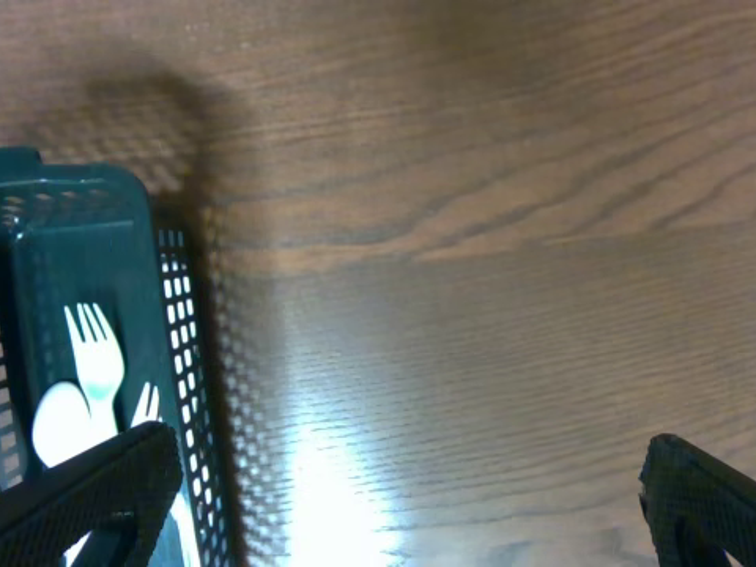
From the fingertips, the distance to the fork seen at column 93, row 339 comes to 26 centimeters.
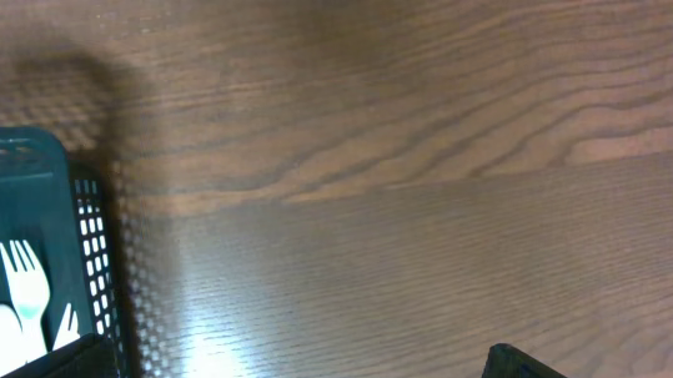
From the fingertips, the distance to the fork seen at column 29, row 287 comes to 26 centimeters.
